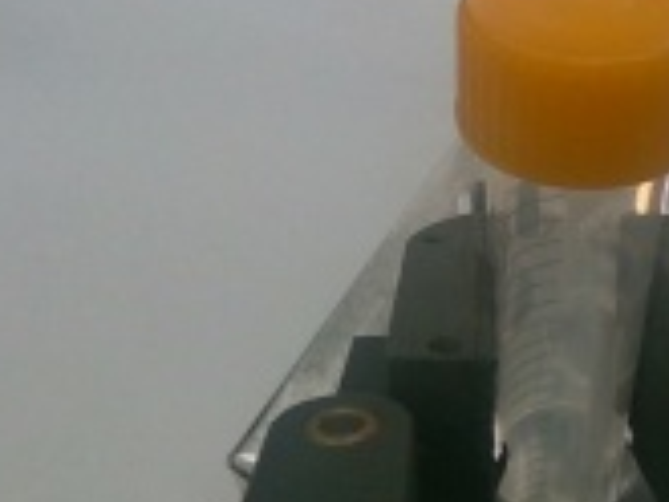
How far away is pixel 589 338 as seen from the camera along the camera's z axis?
0.077 m

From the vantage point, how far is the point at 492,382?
0.073 meters

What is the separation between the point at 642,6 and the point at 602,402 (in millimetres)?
40

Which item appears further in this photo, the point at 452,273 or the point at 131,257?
the point at 131,257

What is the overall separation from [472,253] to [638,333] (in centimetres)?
1.8

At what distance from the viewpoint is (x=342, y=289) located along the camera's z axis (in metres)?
0.247

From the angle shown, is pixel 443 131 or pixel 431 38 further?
pixel 431 38

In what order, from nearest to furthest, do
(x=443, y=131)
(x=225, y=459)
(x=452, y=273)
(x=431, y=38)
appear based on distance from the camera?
(x=452, y=273) < (x=225, y=459) < (x=443, y=131) < (x=431, y=38)

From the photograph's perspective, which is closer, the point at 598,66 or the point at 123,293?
the point at 598,66

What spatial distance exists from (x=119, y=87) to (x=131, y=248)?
0.313ft

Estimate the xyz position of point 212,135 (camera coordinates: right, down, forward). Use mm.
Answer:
(-39, -39, 314)

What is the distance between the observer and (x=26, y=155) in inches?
12.44

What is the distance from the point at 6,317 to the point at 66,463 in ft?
0.188

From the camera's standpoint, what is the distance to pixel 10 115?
338mm

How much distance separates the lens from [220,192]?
11.33 inches

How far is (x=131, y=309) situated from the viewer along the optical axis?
0.252 meters

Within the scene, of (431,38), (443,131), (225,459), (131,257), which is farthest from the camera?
(431,38)

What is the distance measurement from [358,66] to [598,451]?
0.266m

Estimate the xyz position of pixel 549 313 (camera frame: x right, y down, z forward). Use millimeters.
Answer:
(19, 6, 76)

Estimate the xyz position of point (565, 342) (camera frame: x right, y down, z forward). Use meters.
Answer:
(0.021, 0.008, 0.078)

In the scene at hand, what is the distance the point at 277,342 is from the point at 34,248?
87mm

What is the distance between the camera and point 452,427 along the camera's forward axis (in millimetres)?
75

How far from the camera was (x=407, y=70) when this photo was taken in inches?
13.07
